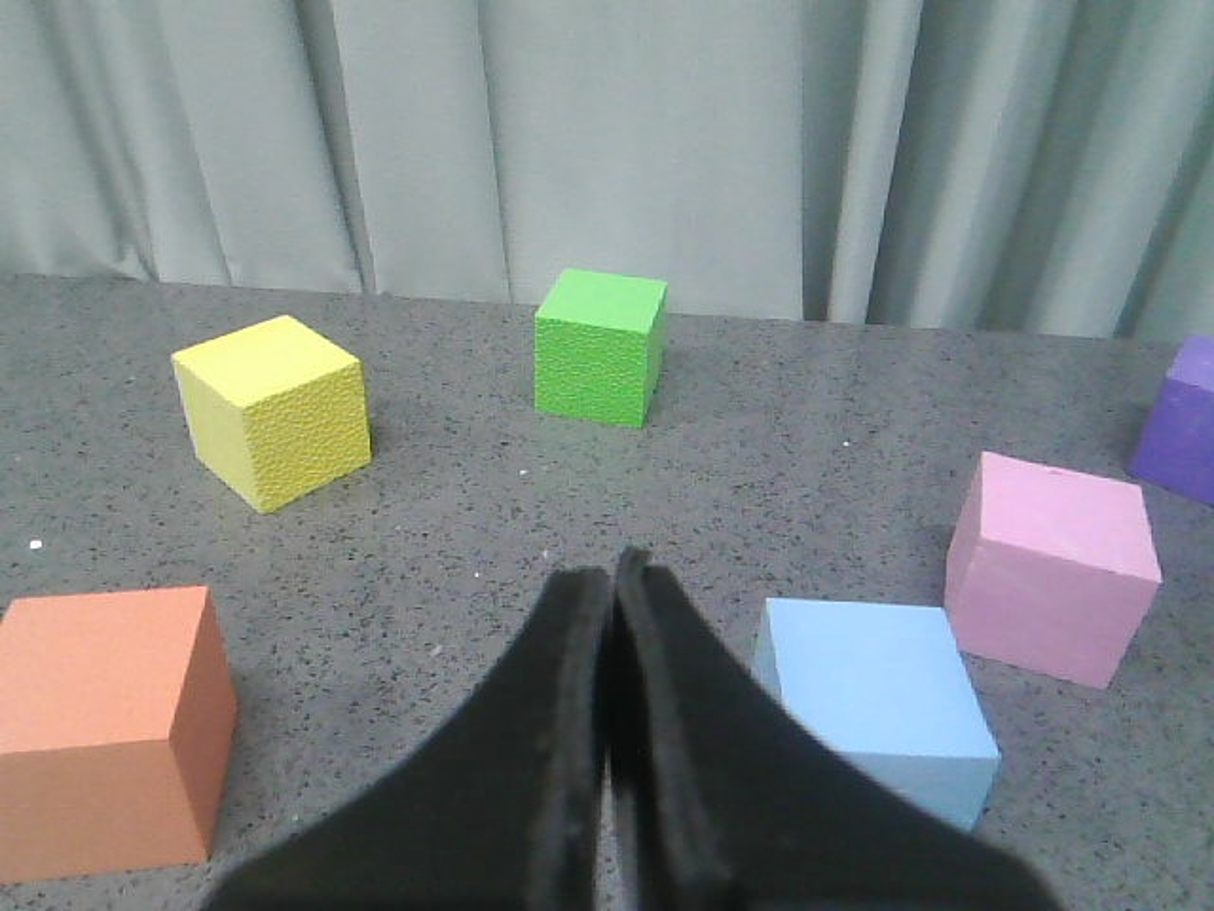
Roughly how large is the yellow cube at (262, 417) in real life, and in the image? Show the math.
Real size: about 8.6 cm
Opposite edges: (194, 441), (363, 383)
Size in pixels = sqrt((363 - 194)^2 + (441 - 383)^2) = 179 px
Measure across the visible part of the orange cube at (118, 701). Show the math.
Real size: about 8.5 cm
Opposite edges: (118, 593), (118, 870)
Size in pixels = 870 - 593 = 277 px
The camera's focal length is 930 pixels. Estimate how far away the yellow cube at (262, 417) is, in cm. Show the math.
Depth = focal length * real size / size in pixels = 930 * 8.6 / 179 = 44.7 cm
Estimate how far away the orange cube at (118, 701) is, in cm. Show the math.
Depth = focal length * real size / size in pixels = 930 * 8.5 / 277 = 28.5 cm
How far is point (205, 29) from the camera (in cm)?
52.1
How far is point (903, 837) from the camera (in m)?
0.062
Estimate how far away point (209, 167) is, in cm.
57.0
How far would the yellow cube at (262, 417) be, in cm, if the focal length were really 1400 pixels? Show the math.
Depth = focal length * real size / size in pixels = 1400 * 8.6 / 179 = 67.3 cm
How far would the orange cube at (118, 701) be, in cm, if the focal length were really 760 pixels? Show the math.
Depth = focal length * real size / size in pixels = 760 * 8.5 / 277 = 23.3 cm
